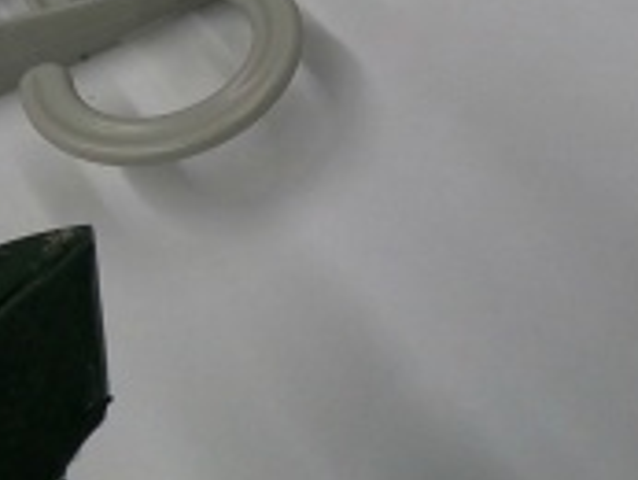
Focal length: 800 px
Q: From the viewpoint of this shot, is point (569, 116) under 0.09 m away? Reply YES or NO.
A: NO
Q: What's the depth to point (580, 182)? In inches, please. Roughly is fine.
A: 7
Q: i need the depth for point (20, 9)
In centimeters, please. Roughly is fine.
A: 24
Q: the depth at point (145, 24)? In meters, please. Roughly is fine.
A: 0.22
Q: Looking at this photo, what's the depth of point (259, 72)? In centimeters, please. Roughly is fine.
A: 18
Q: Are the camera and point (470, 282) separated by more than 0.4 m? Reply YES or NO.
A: NO
